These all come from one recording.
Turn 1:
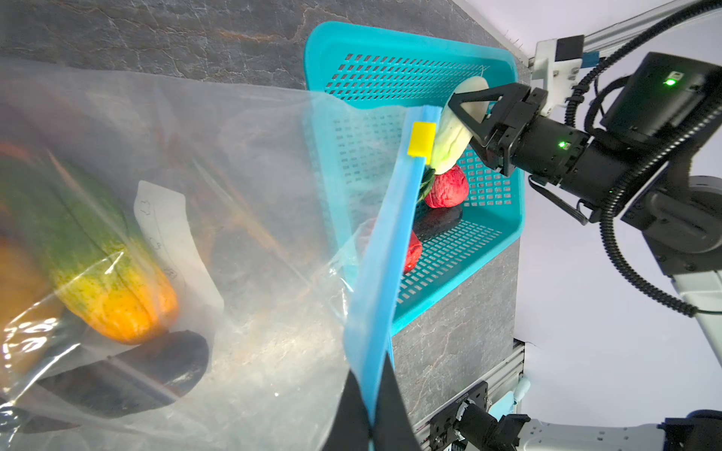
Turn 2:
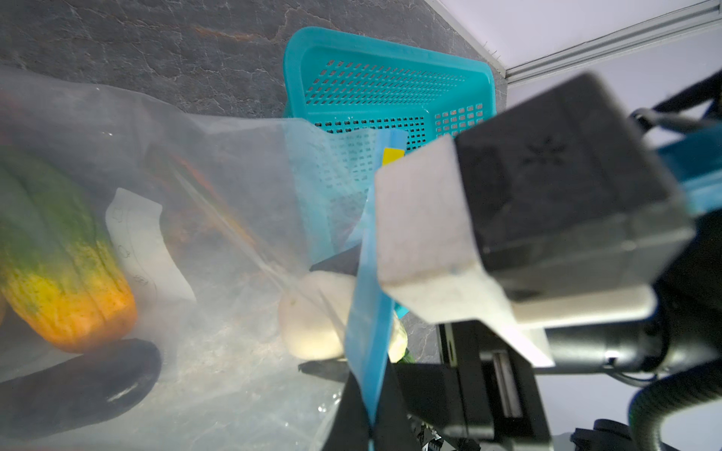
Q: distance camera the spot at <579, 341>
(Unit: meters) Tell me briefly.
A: Close to 0.11 m.
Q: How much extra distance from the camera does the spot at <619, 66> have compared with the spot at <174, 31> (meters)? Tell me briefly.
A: About 0.34 m.
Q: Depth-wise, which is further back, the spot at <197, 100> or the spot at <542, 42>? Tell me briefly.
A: The spot at <542, 42>, by depth.
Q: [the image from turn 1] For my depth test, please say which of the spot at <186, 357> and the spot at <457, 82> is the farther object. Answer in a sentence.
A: I'd go with the spot at <457, 82>.
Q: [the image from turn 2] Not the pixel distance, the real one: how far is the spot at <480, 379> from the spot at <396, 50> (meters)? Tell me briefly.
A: Estimated: 0.26 m.
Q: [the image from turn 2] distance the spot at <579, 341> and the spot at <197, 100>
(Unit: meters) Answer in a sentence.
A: My estimate is 0.32 m.
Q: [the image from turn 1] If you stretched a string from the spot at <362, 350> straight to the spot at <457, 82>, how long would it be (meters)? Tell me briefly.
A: ~0.39 m
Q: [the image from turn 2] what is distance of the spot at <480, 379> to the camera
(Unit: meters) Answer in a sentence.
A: It's about 0.10 m away.
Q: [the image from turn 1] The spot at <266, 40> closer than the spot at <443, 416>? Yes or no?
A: Yes
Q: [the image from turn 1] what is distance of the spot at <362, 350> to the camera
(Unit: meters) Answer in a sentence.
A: Its depth is about 0.08 m.
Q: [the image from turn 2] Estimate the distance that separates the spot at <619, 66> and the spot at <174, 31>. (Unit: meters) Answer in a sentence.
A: That's roughly 0.82 m.
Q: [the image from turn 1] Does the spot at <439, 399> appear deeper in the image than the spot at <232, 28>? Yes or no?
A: Yes
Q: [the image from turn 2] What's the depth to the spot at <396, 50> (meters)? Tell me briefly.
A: Close to 0.25 m.
